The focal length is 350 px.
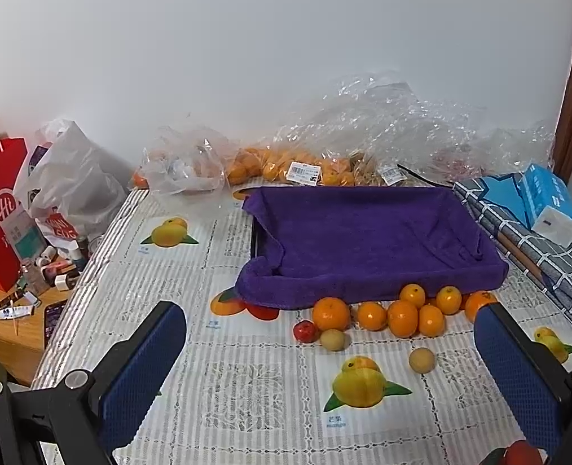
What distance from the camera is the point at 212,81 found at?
620mm

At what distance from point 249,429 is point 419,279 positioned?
10.02 inches

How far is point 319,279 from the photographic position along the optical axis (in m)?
0.387

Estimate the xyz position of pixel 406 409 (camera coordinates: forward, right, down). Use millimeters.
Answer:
(287, 109, 173)

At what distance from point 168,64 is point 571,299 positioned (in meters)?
0.788

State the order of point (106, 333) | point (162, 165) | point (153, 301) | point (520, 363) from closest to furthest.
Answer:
point (520, 363)
point (106, 333)
point (153, 301)
point (162, 165)

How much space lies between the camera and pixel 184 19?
54.6cm

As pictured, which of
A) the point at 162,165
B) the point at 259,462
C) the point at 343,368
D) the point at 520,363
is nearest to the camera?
the point at 520,363

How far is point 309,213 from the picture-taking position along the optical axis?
0.541 m

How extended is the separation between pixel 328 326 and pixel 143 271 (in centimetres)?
25.8

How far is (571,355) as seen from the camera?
0.982ft

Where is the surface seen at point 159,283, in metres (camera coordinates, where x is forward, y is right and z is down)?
(0.429, -0.166, 0.067)

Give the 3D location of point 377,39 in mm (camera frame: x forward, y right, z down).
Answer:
(566, 164, -365)

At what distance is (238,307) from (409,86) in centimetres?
53.0

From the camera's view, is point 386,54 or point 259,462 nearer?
point 259,462

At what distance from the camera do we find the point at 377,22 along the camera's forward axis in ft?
1.793

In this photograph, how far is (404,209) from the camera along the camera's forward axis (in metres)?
0.546

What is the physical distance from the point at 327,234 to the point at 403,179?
0.196m

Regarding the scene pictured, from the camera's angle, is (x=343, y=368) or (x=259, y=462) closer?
(x=259, y=462)

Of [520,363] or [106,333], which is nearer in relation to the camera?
[520,363]

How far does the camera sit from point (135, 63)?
59.2 centimetres

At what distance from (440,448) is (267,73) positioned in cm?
64.4

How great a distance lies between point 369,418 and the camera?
28.5 cm
